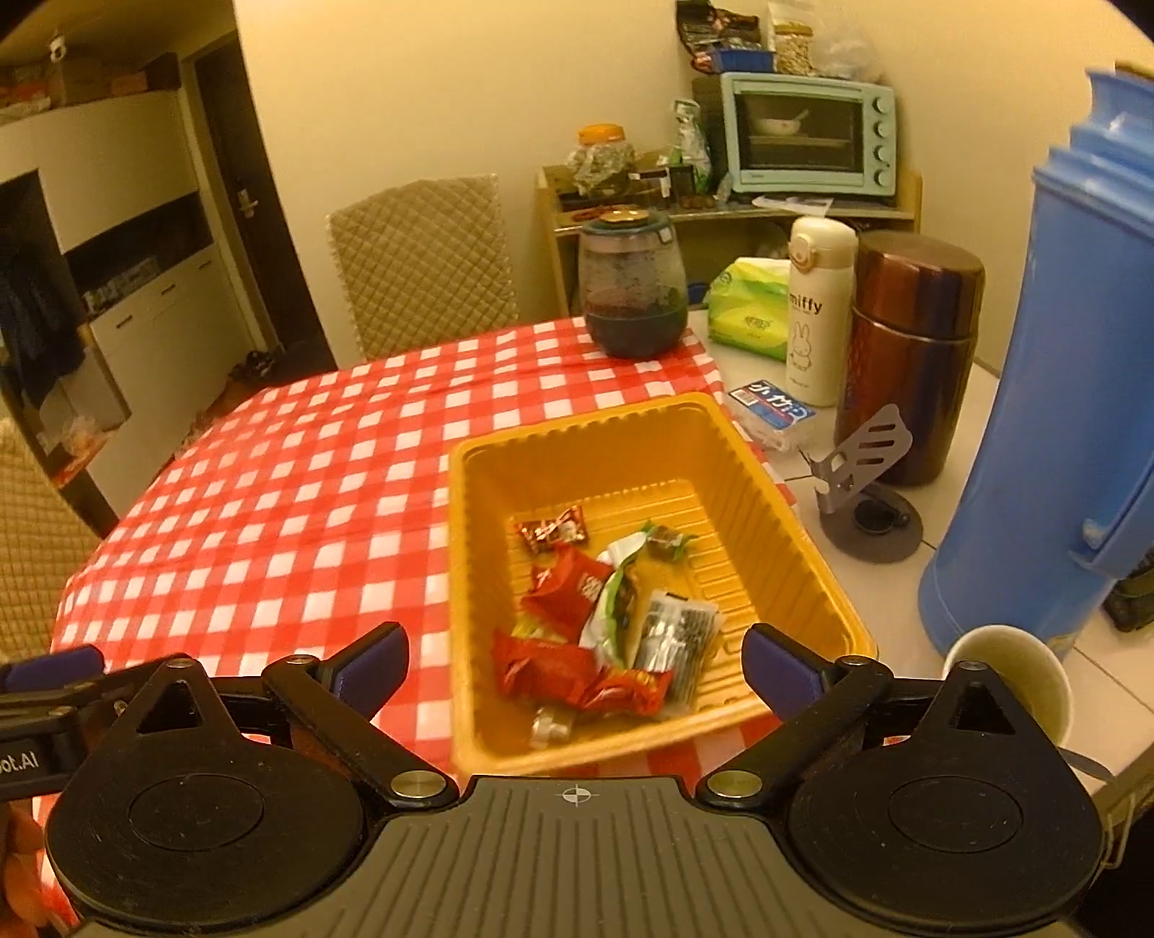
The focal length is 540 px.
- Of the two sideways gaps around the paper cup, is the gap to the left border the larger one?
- yes
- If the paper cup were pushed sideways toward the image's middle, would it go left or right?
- left
